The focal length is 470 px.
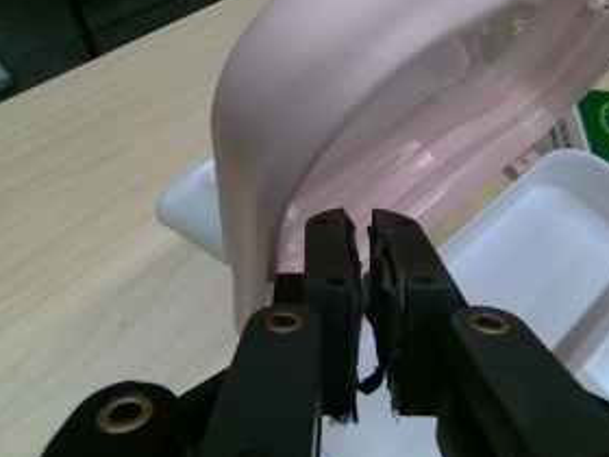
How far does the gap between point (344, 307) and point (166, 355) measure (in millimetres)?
271

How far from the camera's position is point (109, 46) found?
4.691ft

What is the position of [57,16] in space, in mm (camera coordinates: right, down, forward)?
(-770, -662, 1482)

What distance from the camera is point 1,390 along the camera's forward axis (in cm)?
30.6

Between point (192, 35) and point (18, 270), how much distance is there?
0.936 feet

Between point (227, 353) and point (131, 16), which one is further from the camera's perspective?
point (131, 16)

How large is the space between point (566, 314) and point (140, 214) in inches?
11.96

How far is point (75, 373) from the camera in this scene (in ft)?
1.03

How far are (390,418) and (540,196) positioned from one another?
0.509ft

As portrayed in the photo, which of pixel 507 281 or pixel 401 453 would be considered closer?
pixel 401 453

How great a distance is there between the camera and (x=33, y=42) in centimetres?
141.5

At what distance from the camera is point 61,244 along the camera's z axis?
360mm

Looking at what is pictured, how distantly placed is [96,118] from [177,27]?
0.14m

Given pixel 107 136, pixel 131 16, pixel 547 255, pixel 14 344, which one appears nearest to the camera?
pixel 547 255

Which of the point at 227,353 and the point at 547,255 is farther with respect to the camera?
the point at 227,353

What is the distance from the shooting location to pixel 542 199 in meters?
0.27

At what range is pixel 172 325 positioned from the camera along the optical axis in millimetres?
332

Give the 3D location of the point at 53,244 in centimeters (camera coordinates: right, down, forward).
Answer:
(-18.9, 1.2, 35.9)

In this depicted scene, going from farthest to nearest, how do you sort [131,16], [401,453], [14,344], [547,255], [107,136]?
[131,16] > [107,136] > [14,344] > [547,255] > [401,453]

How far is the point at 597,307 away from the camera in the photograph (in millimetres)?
239

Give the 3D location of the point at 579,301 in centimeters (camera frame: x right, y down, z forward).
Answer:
(14.3, 3.8, 24.0)

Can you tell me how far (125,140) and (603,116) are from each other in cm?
38.9

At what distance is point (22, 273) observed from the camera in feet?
1.14
